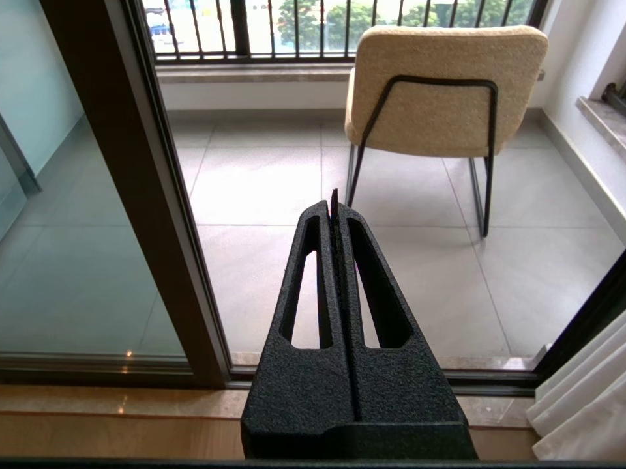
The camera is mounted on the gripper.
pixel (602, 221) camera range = 1.81 m
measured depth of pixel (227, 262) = 1.63 m
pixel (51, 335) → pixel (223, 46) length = 1.69 m
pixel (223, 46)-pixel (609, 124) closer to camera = pixel (609, 124)
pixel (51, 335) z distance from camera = 1.09 m
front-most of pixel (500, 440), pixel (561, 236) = pixel (500, 440)
